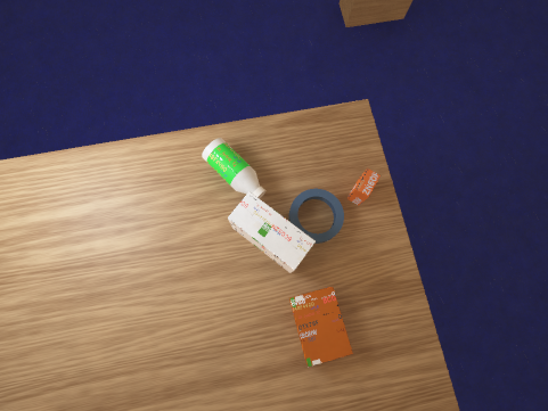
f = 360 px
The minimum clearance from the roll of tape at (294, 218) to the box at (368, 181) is 23 millimetres.
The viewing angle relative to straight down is 13°.
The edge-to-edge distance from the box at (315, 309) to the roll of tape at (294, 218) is 86 millimetres.
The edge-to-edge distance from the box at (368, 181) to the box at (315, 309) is 176 millimetres.
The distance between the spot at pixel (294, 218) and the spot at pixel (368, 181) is 158 millimetres.
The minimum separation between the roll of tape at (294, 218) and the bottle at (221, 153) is 58 millimetres.
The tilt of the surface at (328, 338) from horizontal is 0°.
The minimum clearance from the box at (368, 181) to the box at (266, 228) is 132 millimetres.
